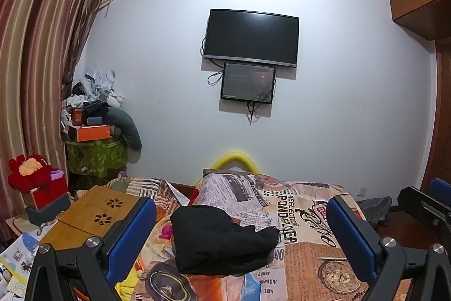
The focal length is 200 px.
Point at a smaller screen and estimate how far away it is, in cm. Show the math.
Pixel: (248, 83)
Endpoints: (222, 80), (274, 86)
Span in pixels = √((274 − 222)² + (86 − 80)²) = 52 px
True span ≈ 39.7 cm
Distance from the camera = focal length × true span ÷ span in pixels = 200 × 39.7 ÷ 52 = 152.7 cm
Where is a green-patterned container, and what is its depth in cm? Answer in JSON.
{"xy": [97, 156], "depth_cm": 122.8}
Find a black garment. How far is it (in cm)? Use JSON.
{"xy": [221, 242], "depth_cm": 42.8}
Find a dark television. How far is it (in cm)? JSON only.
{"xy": [251, 38], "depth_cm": 143.5}
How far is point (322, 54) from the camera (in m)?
1.503
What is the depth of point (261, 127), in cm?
163.1
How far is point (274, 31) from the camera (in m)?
1.422
